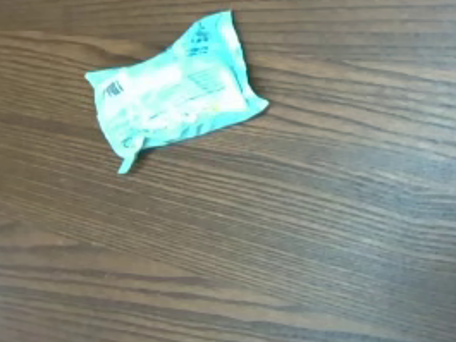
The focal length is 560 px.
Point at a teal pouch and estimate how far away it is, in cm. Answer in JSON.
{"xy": [171, 97], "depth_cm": 37.7}
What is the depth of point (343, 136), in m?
0.365
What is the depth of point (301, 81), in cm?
38.0
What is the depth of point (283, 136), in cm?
38.3
